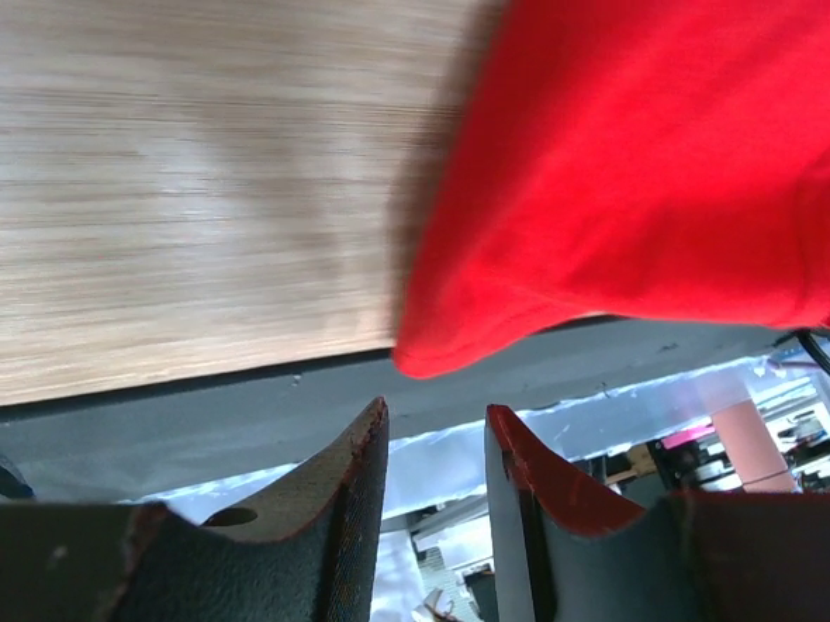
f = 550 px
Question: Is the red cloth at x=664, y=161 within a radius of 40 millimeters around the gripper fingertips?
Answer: No

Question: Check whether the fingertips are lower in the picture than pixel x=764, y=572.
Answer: No

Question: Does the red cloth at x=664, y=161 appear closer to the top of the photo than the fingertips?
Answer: Yes

